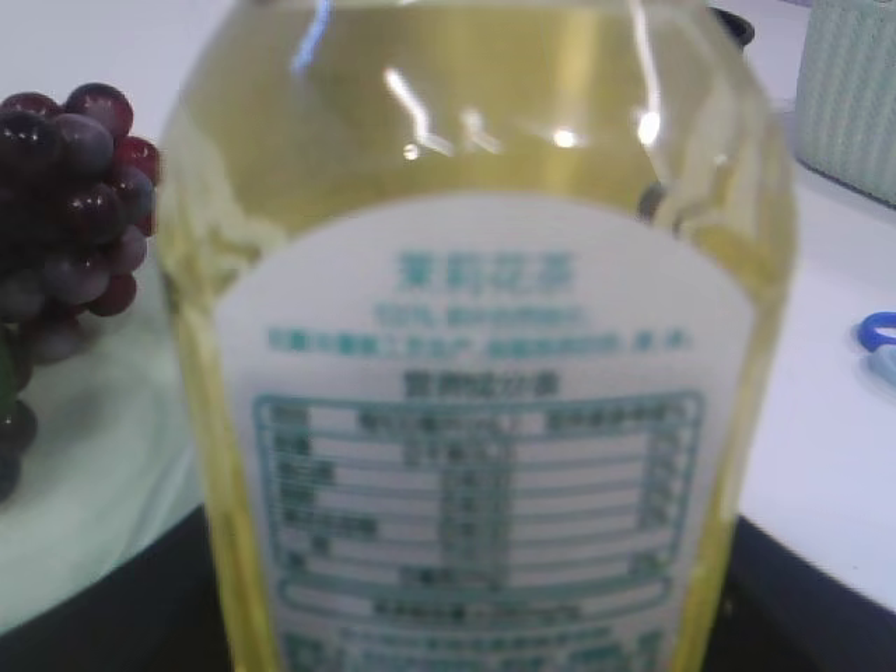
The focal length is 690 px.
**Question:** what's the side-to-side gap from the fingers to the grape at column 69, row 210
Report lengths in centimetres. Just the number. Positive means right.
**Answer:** -11

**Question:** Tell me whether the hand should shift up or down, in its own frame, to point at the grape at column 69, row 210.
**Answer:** up

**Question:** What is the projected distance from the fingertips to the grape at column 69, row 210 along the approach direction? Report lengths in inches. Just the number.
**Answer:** 4

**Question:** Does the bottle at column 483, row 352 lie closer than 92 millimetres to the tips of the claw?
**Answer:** yes

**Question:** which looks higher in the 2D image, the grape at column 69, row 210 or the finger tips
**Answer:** the grape at column 69, row 210

